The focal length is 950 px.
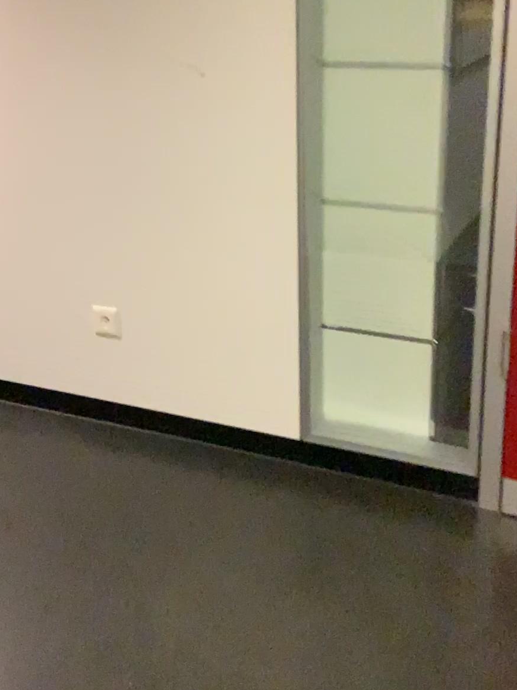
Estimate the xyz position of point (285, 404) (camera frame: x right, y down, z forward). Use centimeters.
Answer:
(7, 16, 257)

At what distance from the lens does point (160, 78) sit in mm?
2364

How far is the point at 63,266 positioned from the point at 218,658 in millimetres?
1235

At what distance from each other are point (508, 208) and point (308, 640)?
1023 millimetres

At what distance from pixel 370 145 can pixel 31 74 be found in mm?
952

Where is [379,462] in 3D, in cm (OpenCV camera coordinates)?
(32, 30, 254)

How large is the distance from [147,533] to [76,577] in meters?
0.22

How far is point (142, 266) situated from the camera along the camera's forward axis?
260 cm

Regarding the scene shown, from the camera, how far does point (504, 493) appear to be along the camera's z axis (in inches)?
94.1

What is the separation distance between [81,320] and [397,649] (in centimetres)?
131

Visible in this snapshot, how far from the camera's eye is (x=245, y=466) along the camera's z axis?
2.63 metres

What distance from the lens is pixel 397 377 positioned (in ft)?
8.34

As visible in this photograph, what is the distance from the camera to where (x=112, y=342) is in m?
2.75

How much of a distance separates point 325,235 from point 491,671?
3.57 ft

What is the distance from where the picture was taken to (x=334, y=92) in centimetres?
231

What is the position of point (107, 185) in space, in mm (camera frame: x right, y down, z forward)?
(-413, -433, 2554)

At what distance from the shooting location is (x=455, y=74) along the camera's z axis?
2161mm

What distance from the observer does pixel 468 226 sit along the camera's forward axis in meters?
2.31
